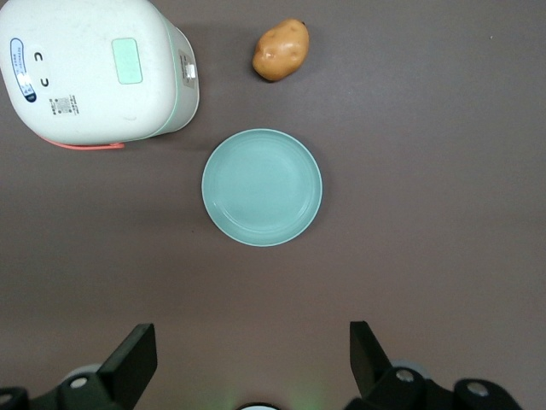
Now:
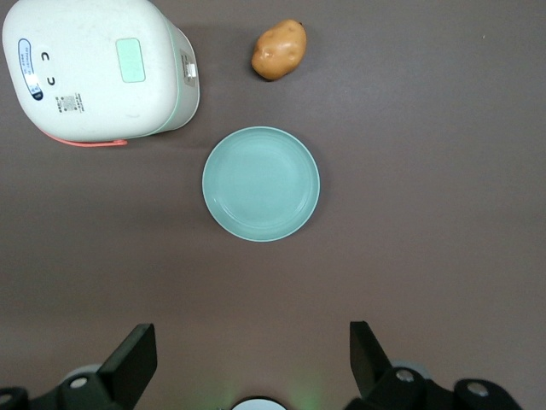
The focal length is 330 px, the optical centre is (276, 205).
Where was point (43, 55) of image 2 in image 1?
[37, 55]
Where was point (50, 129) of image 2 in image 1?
[44, 131]
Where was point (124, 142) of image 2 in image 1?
[121, 145]
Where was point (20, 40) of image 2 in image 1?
[13, 40]
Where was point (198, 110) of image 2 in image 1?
[198, 112]
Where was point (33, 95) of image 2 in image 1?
[26, 96]
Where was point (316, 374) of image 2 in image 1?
[318, 381]
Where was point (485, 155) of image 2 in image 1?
[492, 159]
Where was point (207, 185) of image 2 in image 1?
[207, 189]
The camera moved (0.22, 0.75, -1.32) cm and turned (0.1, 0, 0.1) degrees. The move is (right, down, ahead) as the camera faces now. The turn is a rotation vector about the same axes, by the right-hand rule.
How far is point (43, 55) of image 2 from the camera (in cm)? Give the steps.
In image 1: (37, 55)
Lens distortion: small
With the camera's turn undone = (37, 55) rotated by (-0.1, 0, -0.1) degrees = (37, 56)
Parallax in x = 37 − 43 = -6 px, too small to triangulate
Depth by eye ≈ 35.6 cm
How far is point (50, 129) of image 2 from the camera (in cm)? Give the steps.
In image 1: (44, 131)
Lens distortion: small
With the camera's turn undone = (44, 131) rotated by (-0.1, 0, -0.1) degrees = (44, 132)
Parallax in x = 44 − 50 = -6 px, too small to triangulate
Depth by eye ≈ 38.4 cm
